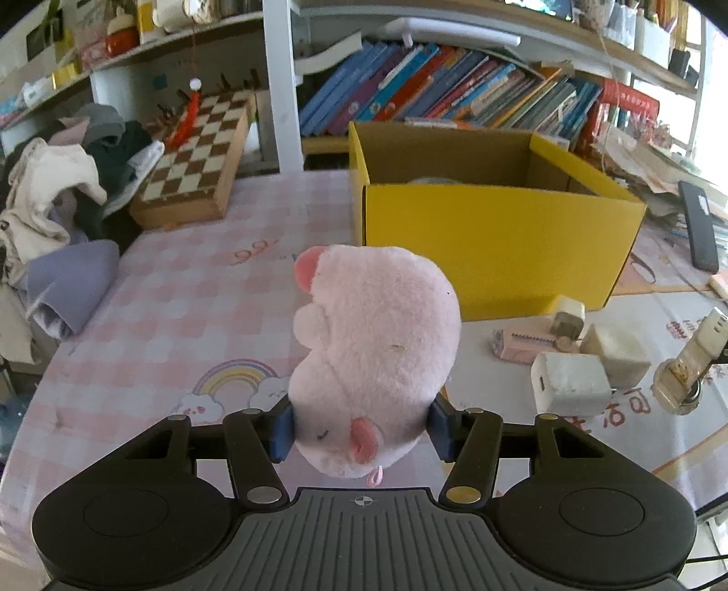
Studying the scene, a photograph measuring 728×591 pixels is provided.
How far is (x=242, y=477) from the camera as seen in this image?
65mm

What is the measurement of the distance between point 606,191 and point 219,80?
818 mm

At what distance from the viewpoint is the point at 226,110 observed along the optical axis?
1.493 feet

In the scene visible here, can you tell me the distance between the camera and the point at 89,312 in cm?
27.2

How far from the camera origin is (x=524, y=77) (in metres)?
0.50

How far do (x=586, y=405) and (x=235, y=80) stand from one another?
2.899 ft

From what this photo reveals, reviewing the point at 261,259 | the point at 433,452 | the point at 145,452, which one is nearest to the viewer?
the point at 145,452

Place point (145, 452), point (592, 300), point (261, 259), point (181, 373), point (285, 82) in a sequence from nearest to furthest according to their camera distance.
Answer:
point (145, 452)
point (181, 373)
point (592, 300)
point (261, 259)
point (285, 82)

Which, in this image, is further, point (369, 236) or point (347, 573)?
point (369, 236)

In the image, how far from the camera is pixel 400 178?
0.39 m

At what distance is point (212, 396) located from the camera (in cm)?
21.9

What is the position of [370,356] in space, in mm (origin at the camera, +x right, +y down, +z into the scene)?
(2, 15, 116)

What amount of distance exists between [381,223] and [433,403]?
12.3cm

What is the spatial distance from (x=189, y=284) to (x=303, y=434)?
0.26 metres

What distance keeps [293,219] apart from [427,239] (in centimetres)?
24.2

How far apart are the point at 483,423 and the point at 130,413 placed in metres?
0.24

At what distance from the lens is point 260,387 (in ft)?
0.74

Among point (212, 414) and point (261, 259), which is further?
point (261, 259)

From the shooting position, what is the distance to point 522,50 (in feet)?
1.80

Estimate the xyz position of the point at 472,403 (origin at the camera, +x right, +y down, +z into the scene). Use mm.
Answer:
(71, 60, 214)

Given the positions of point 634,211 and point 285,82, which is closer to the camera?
point 634,211

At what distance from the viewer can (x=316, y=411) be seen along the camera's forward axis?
0.12 metres

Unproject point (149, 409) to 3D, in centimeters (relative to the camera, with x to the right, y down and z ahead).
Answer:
(-15.9, 7.1, 20.7)
